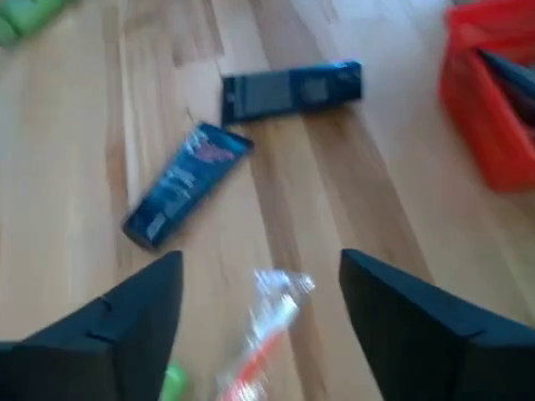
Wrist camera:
Measured from the fingertips, the green bottle at (x=19, y=27) is 13.3 inches away.
The side-to-side move that centers the gripper on the red basket at (x=529, y=29) is 7.1 inches to the right.
In the camera picture, the jaws need to travel toward the red basket at (x=529, y=29) by going up.
The forward distance from the fingertips along the approach axis to the red basket at (x=529, y=29) is 6.4 inches.
